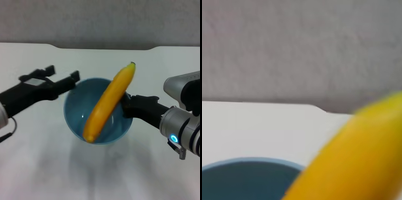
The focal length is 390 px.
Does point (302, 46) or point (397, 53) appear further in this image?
point (302, 46)

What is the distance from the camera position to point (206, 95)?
2.543ft

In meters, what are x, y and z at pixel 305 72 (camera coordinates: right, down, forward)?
(0.006, -0.045, 0.637)

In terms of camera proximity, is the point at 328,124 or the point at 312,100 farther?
the point at 312,100

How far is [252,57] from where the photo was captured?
674mm

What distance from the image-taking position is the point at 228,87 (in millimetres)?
736

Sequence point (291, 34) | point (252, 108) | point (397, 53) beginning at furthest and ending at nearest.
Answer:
1. point (252, 108)
2. point (291, 34)
3. point (397, 53)

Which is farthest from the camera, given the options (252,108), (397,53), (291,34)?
(252,108)

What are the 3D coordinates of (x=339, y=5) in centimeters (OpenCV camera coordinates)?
(5.3, -13.2, 55.1)

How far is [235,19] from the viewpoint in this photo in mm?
651

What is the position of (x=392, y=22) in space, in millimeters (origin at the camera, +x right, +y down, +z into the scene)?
(120, -103, 529)

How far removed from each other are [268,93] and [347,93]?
0.15m

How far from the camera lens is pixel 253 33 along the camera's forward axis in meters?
0.65

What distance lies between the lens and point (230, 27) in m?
0.66

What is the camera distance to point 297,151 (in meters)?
0.54

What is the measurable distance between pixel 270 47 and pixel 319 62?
0.291ft

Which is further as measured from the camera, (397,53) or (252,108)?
(252,108)

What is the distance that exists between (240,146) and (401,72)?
0.26 metres

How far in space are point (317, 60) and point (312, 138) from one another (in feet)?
0.42

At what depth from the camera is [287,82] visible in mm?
665

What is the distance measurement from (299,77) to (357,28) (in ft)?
0.46

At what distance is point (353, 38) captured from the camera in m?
0.57

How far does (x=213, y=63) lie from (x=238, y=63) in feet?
0.19
